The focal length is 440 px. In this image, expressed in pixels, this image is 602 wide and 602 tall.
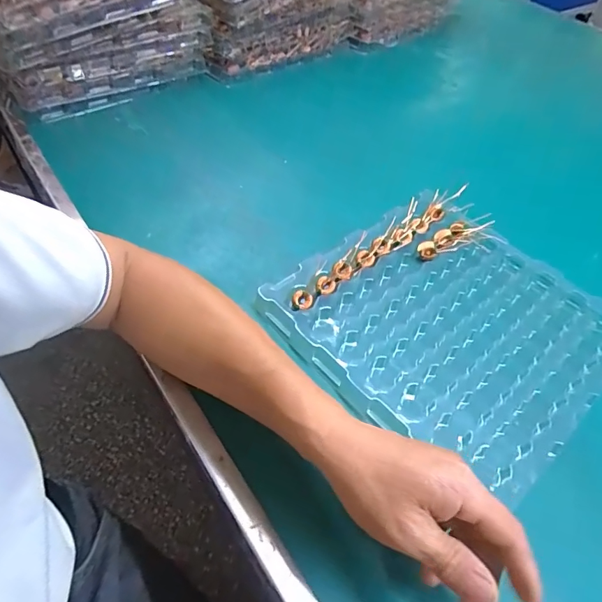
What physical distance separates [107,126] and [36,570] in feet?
1.835

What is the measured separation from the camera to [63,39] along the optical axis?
59.0 cm

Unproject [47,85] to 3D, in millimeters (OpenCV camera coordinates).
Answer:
(-363, -308, 632)

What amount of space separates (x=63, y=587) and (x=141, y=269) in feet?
0.836

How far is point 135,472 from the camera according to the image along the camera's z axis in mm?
1025

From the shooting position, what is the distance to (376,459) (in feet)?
0.897

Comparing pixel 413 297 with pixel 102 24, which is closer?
pixel 413 297

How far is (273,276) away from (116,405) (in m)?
0.811

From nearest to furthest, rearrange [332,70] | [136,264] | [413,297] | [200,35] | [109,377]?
[136,264]
[413,297]
[200,35]
[332,70]
[109,377]

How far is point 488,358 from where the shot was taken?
1.385ft

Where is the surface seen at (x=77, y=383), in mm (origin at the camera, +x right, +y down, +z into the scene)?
(-573, 212, 1135)

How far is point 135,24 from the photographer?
638mm

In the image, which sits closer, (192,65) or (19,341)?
(19,341)

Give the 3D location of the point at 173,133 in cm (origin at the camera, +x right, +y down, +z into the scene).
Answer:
(-18.9, -24.8, 65.7)

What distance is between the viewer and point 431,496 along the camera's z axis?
258mm

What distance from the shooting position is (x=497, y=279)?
1.698 ft

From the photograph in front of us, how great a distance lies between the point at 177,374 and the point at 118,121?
0.457 metres

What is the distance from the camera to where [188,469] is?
101.1 centimetres

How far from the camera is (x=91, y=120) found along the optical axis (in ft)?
2.125

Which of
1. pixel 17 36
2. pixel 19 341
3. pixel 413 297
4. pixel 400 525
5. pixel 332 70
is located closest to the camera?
pixel 400 525

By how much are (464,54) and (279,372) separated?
84.5cm

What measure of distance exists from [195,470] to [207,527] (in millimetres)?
124
